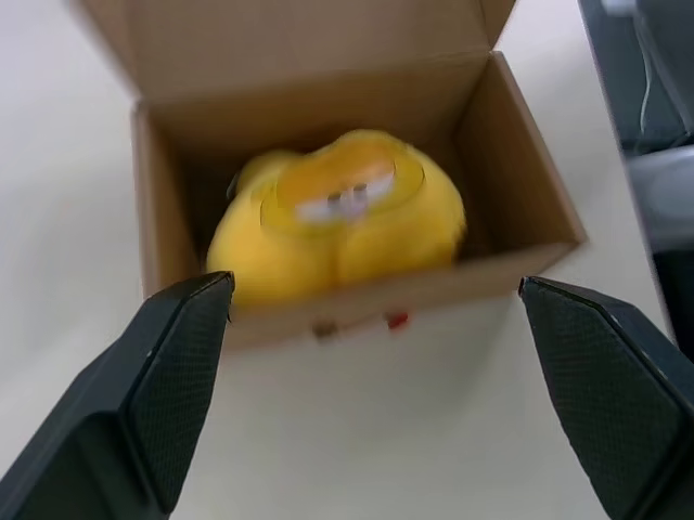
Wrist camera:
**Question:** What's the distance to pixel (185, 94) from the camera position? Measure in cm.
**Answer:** Roughly 17.6 cm

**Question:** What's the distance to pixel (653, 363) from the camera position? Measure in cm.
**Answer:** Roughly 6.3 cm

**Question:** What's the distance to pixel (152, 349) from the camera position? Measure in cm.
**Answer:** Roughly 6.3 cm

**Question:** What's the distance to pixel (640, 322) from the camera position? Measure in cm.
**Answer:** Roughly 7.1 cm

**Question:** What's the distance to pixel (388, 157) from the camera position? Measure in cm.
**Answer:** Roughly 17.7 cm

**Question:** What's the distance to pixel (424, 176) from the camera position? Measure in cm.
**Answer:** Roughly 17.6 cm

